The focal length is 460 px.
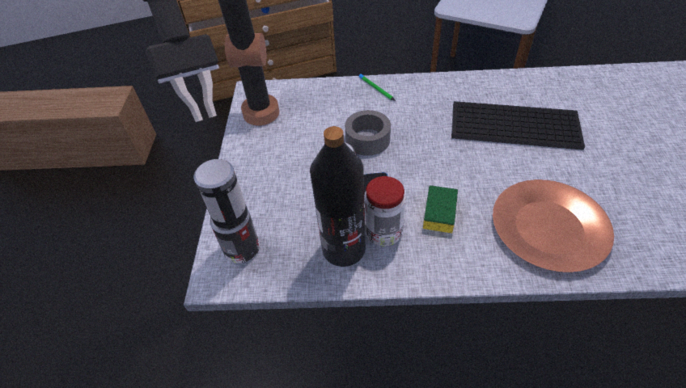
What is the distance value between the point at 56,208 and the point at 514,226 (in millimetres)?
1934

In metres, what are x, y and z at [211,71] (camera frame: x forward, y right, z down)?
(2.292, -0.659, -0.615)

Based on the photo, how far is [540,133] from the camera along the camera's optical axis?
108.2 cm

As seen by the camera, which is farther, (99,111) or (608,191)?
(99,111)

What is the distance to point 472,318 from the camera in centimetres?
157.9

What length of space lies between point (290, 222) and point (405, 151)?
32.9 centimetres

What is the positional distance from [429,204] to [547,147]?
35.7 centimetres

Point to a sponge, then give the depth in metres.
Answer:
(440,208), 0.929 metres

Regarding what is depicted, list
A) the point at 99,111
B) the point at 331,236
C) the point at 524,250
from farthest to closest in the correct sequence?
the point at 99,111
the point at 524,250
the point at 331,236

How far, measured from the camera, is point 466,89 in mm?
1228

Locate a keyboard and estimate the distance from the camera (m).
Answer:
(517, 125), 1.101 m

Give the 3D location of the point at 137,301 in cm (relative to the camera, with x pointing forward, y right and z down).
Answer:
(168.8, -75.8, 39.9)

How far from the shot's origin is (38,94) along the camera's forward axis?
204.3 cm

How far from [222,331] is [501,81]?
1214mm

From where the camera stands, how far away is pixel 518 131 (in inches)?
42.86

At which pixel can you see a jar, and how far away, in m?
(384,210), 0.829 m

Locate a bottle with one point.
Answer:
(339, 200)

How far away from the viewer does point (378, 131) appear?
3.726 ft

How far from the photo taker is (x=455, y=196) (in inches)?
37.34

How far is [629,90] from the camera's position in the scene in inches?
46.81

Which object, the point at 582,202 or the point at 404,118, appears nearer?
the point at 582,202
